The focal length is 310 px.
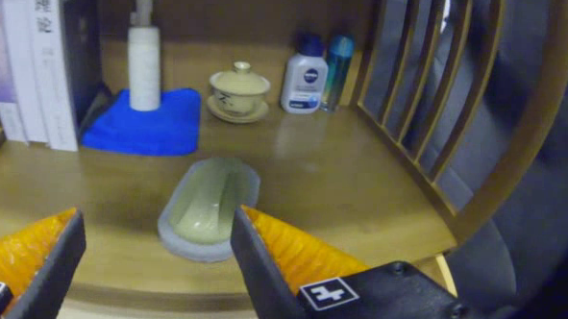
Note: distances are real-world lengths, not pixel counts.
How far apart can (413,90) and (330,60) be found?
0.142 metres

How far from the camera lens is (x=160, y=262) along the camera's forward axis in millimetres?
218

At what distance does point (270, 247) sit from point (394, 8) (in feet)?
1.463

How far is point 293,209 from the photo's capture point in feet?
0.987

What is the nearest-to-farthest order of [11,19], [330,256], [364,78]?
[330,256]
[11,19]
[364,78]

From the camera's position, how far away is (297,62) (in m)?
0.416

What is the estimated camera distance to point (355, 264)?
4.44 inches

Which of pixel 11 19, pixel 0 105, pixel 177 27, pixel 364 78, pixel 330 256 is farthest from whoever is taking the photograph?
pixel 364 78

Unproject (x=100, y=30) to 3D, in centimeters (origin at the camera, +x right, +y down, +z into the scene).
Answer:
(-23.5, -19.4, 32.0)

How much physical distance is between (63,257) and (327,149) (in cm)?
33.9

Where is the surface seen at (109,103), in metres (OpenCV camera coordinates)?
(-0.228, -0.081, 0.353)

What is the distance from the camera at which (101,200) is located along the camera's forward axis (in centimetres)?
24.9

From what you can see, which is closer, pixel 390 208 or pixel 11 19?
pixel 11 19

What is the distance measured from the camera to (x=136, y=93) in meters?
0.353

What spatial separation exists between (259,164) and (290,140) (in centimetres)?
7.3

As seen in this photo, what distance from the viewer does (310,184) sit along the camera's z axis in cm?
33.7

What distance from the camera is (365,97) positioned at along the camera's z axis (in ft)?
1.651

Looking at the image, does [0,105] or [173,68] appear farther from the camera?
[173,68]

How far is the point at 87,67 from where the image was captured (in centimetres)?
29.8

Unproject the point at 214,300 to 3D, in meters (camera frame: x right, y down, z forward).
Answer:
(-0.038, 0.122, 0.205)

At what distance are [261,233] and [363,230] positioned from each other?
7.29 inches

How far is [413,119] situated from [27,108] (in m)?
0.491

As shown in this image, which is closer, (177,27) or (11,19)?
(11,19)
